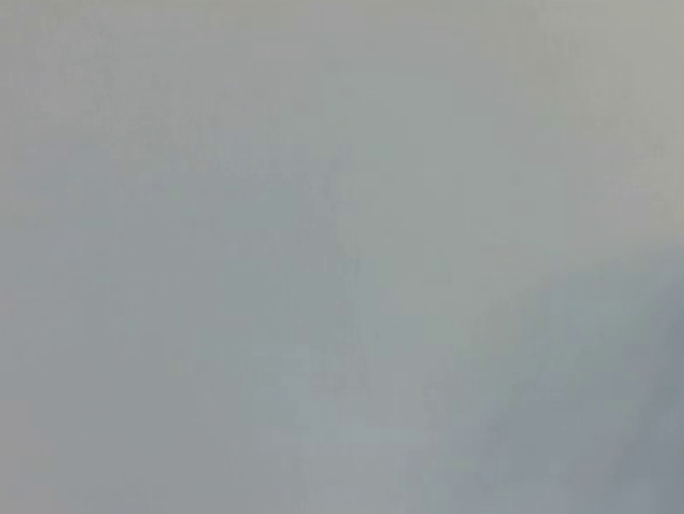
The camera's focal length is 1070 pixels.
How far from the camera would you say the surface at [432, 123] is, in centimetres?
About 51.9 cm.
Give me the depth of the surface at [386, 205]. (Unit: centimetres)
I'd say 52.8 cm.
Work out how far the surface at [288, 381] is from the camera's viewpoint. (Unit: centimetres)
Close to 54.7 cm.
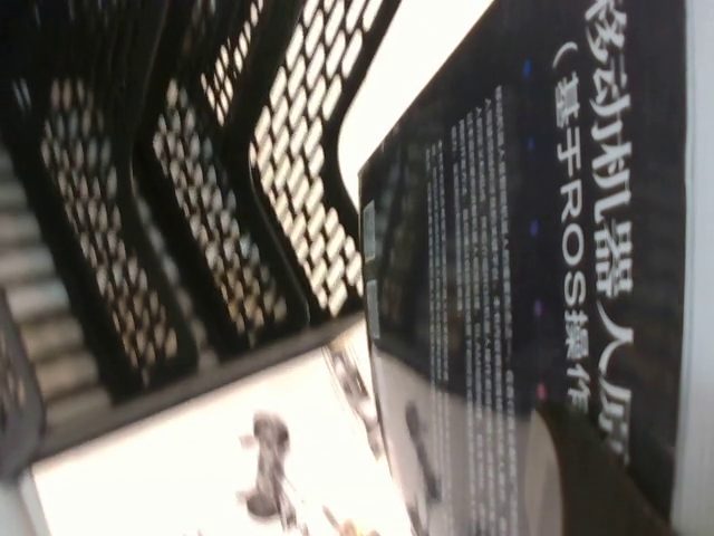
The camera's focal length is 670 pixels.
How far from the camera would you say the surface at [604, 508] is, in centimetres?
About 7.7 cm.
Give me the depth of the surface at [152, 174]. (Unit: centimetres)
I'd say 49.5 cm.
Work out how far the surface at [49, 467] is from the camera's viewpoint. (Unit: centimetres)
Close to 36.3 cm.
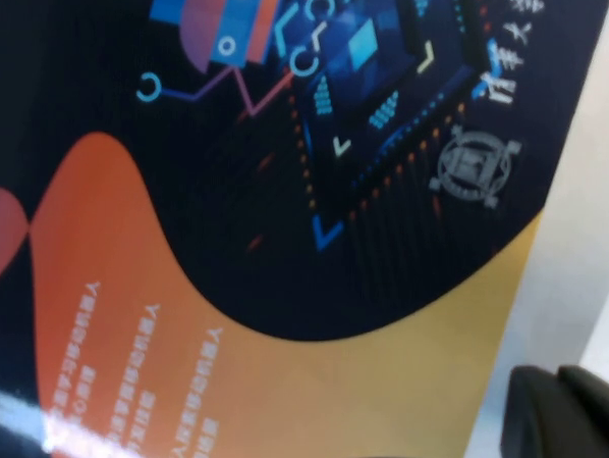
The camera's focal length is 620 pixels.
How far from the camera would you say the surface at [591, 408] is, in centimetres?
About 9.7 cm.
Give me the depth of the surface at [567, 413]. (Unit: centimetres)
I'd say 9.4 cm.
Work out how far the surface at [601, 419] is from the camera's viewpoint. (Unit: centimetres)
Close to 9.4 cm.
